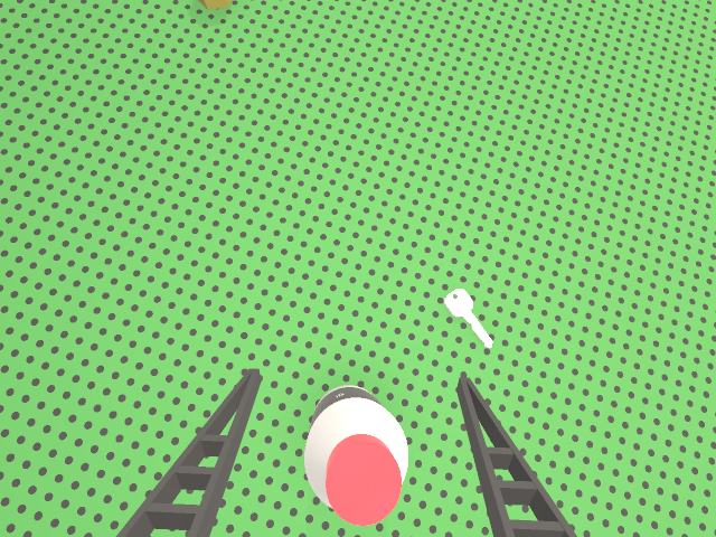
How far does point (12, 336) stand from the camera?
253 millimetres

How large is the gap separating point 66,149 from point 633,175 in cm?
48.1

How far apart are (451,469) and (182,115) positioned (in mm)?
348

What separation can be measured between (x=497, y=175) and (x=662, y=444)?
24.4cm

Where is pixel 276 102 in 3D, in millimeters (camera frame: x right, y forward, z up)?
(-70, 311, 144)

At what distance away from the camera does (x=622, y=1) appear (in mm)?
367

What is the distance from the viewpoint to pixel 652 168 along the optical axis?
0.325 m

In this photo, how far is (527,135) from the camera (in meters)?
0.323

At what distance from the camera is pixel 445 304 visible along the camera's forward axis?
0.281m

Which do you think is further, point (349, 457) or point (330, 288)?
point (330, 288)

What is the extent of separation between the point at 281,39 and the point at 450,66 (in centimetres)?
15.6

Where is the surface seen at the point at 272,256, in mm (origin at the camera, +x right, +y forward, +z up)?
(-67, 280, 9)

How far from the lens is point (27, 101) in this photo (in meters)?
0.293

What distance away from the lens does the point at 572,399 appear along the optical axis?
10.77 inches

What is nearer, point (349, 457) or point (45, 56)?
point (349, 457)

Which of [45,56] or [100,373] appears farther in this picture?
[45,56]

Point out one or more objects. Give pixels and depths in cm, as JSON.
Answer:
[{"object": "key", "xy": [464, 311], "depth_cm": 27.9}, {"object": "bottle", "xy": [358, 455], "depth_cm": 14.3}]

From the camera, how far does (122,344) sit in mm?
258
